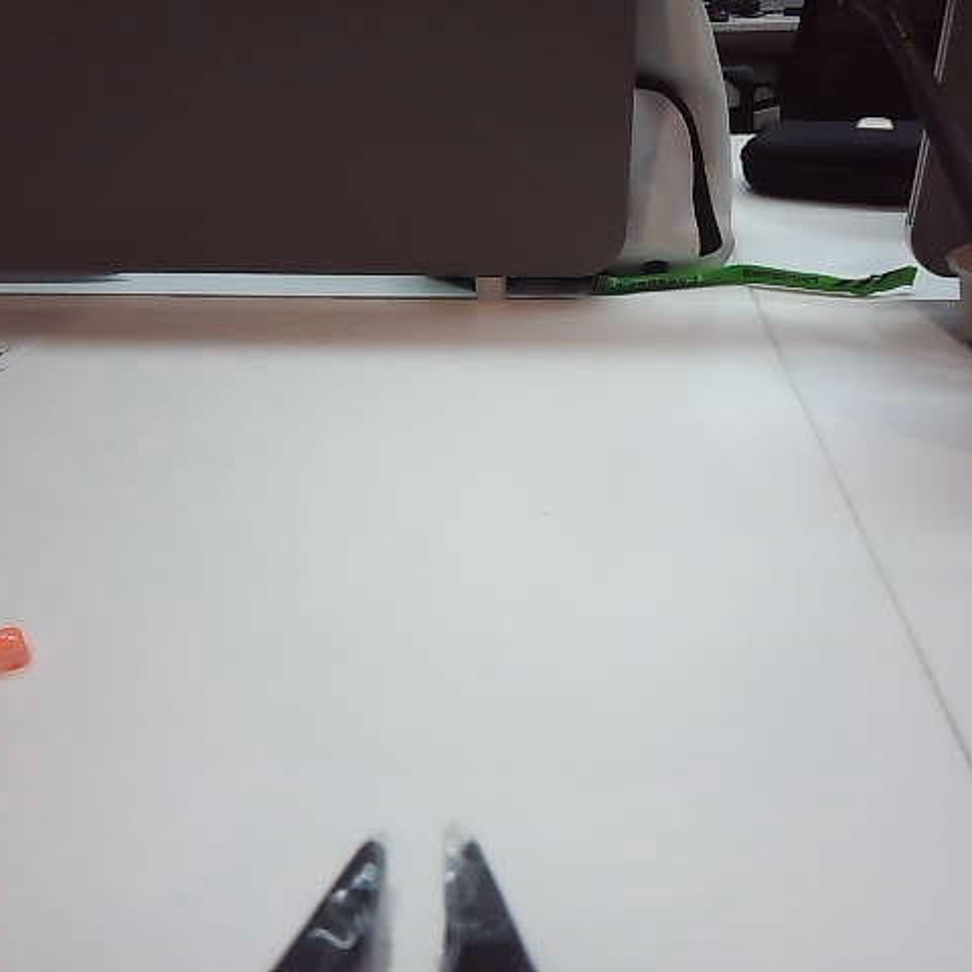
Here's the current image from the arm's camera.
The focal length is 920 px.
Does the end effector need a leftward or rightward shift to align with the orange dice?

left

Compute the depth of the orange dice in camera coordinates. (in millimetres)

344

